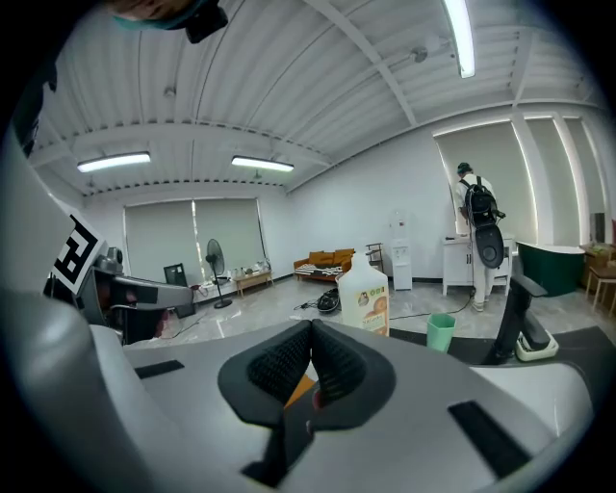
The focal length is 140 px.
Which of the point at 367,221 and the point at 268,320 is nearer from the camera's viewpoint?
the point at 268,320

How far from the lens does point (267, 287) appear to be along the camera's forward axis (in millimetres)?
4165

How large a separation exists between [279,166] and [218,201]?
228.5cm

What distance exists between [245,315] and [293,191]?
4.179 meters

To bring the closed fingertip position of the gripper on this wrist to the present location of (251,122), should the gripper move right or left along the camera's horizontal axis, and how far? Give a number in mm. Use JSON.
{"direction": "left", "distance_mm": 976}

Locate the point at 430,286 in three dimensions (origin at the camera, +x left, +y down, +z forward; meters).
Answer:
(-2.189, 0.670, 2.228)

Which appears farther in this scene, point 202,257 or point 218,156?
point 202,257

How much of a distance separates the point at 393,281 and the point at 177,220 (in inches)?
217.39

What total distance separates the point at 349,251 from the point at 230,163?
3564 millimetres

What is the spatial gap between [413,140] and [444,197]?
1279 mm

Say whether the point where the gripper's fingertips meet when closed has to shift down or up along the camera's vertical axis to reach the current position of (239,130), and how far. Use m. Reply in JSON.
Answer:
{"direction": "up", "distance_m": 2.100}

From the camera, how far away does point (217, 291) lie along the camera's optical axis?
346.6 centimetres

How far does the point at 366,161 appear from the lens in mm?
2922

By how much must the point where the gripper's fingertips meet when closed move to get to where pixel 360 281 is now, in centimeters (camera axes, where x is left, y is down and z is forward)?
(-11.2, 1.6, 20.1)

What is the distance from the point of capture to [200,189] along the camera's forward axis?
10.856ft

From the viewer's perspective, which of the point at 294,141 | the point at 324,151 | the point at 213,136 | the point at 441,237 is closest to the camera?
the point at 213,136

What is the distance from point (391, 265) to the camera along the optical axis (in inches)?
116.22

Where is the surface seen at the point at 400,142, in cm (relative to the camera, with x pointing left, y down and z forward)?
(-178.8, -219.1, 228.2)

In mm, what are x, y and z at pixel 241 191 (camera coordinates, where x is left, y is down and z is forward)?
(2195, -1822, 4056)

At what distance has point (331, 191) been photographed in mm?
3773

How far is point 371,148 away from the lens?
2.766 meters

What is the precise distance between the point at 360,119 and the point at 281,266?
4.495 meters

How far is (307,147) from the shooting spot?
9.387ft

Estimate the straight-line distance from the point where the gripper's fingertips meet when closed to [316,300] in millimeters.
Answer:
2766

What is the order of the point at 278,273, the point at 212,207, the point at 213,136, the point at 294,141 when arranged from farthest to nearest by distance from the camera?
the point at 278,273 > the point at 212,207 > the point at 294,141 > the point at 213,136

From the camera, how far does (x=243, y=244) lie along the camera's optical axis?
13.862ft

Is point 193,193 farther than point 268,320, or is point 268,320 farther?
point 193,193
